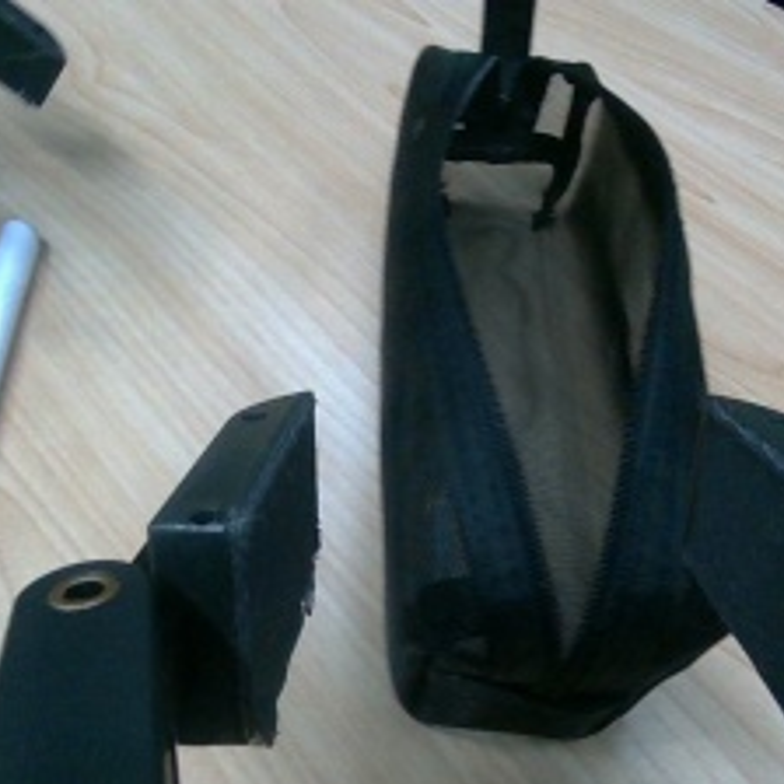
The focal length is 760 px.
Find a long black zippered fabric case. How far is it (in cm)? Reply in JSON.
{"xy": [547, 607], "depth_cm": 13.4}
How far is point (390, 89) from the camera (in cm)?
34.7
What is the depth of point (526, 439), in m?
0.231
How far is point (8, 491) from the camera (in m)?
0.206
